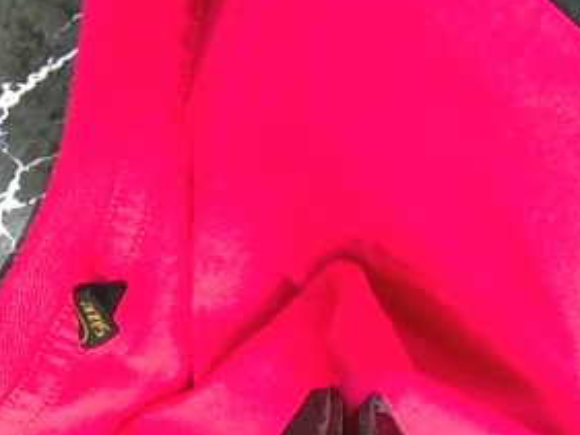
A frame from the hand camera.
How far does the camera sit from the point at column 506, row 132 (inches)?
Roughly 7.7 in
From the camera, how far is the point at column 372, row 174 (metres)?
Roughly 0.188 m
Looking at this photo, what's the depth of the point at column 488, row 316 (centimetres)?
Roughly 21.2 cm
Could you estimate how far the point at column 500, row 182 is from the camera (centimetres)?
Roughly 20.1 cm
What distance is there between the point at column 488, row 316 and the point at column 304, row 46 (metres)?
Roughly 0.088 m
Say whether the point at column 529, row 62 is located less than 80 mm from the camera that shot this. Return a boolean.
False
